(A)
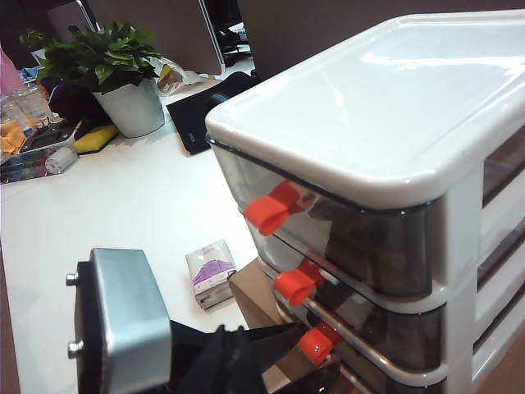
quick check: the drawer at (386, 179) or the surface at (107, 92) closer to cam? drawer at (386, 179)
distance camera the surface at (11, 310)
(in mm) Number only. 516
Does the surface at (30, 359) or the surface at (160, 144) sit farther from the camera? surface at (160, 144)
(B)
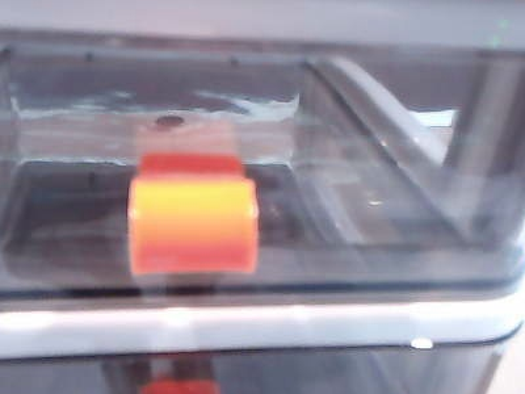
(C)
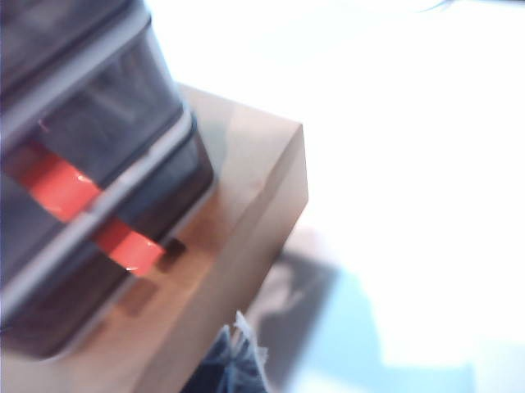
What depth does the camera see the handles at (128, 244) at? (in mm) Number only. 160
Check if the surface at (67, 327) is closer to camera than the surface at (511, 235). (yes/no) yes
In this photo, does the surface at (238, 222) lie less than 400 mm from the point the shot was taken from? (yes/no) yes
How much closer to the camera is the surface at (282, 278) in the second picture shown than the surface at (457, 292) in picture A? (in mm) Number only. 43
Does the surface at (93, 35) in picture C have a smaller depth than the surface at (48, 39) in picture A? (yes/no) yes
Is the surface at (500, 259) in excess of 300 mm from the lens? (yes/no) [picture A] no
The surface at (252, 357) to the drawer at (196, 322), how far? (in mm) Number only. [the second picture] 12
